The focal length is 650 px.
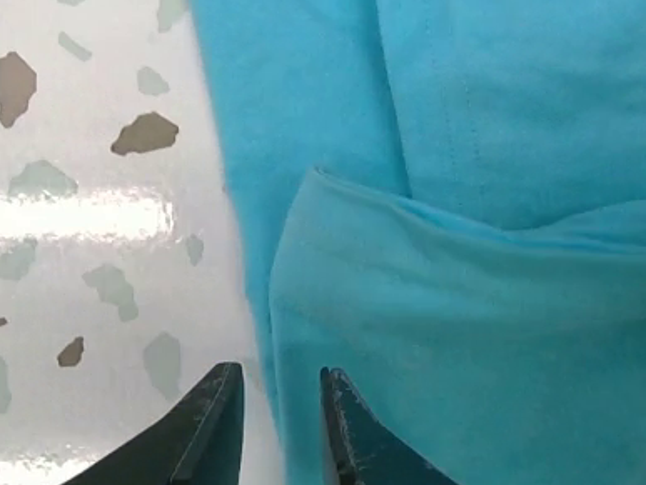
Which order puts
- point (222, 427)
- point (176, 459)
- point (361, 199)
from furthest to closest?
point (361, 199)
point (222, 427)
point (176, 459)

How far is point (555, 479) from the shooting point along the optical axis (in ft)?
0.581

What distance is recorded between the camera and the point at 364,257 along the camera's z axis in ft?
0.561

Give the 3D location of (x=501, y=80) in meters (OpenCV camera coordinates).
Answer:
(0.049, -0.044, 0.181)

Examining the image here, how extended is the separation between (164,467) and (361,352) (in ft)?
0.310

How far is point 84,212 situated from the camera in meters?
0.188

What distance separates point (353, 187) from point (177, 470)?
3.99 inches

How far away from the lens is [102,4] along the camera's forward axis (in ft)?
0.615

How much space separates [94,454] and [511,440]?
4.76 inches

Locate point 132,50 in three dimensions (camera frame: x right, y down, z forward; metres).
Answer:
(-0.055, -0.055, 0.188)

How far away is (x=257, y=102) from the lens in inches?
7.30

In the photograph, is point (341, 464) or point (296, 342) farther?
point (296, 342)

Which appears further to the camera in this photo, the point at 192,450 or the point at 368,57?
the point at 368,57

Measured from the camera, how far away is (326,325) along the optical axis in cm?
17.5

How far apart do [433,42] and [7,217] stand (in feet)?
0.429

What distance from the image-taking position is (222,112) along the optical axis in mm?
187

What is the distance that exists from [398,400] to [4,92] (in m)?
0.142

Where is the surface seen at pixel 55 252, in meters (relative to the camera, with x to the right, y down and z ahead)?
(-0.078, 0.003, 0.188)

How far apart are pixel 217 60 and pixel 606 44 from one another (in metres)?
0.109

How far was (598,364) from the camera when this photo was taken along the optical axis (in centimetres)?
17.4

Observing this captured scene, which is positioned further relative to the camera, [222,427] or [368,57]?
[368,57]

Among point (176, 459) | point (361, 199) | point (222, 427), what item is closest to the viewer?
point (176, 459)

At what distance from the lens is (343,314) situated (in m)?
0.173
